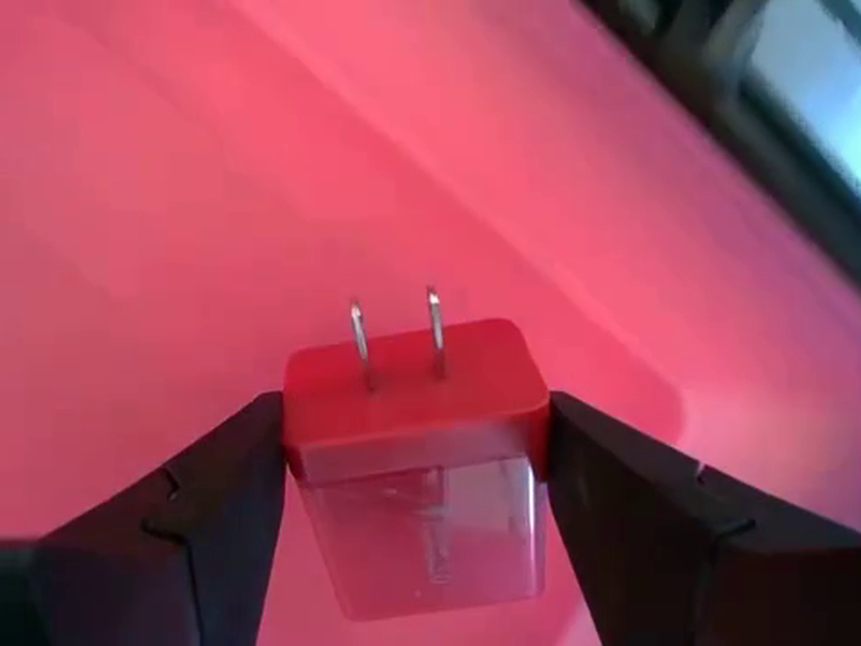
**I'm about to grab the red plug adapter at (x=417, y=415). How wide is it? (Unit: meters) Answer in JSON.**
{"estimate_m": 0.041}

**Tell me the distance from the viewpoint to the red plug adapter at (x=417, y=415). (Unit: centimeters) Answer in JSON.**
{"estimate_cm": 9.4}

